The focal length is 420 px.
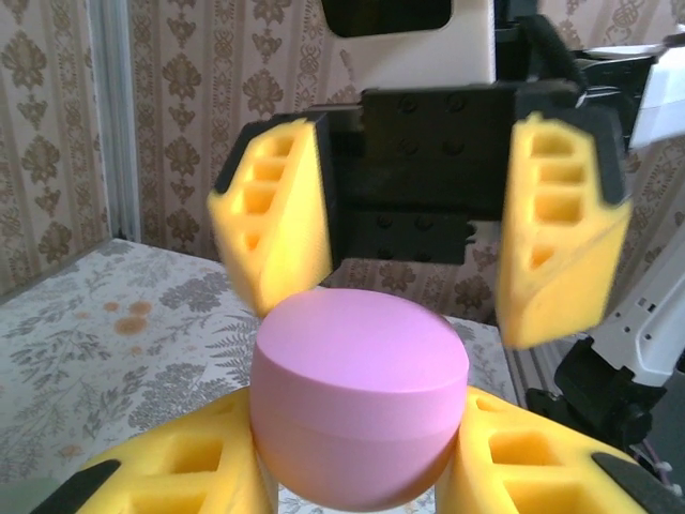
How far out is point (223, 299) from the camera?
652 millimetres

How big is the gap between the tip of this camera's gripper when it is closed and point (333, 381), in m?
0.032

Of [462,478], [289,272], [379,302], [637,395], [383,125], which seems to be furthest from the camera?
[637,395]

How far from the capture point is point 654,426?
0.553 meters

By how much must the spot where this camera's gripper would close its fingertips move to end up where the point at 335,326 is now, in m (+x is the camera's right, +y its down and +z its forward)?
(-0.004, -0.021, -0.013)

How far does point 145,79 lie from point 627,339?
78.1cm

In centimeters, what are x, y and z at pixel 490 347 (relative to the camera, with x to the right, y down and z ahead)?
(22.7, 14.1, 65.4)

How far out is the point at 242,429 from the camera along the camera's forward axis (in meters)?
0.076

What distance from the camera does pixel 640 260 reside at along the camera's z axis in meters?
0.689

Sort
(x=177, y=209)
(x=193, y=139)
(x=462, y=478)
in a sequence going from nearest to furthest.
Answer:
(x=462, y=478)
(x=193, y=139)
(x=177, y=209)

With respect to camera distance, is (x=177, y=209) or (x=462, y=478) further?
(x=177, y=209)

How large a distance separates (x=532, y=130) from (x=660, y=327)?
1.194 feet

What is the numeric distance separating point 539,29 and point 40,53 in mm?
664

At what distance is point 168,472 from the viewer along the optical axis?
0.228ft

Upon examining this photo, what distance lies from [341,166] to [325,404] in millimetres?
113

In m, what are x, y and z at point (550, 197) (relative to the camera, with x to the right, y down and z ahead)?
(0.048, -0.014, 0.098)

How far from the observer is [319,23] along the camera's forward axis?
0.619 metres

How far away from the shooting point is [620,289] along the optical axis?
716mm

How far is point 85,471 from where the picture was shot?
0.216 feet

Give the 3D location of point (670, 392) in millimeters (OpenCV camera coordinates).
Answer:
(486, 202, 618)

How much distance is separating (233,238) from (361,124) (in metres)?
0.075

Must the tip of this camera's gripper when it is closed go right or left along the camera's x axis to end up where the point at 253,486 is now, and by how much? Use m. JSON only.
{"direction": "left", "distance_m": 0.017}

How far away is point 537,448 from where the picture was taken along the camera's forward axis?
71 mm

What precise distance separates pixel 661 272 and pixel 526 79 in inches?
11.10

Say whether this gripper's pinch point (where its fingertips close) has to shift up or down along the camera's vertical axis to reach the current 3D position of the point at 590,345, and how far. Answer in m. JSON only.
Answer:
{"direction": "down", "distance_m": 0.056}

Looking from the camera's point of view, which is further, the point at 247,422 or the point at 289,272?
the point at 289,272

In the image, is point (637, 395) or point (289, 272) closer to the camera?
point (289, 272)
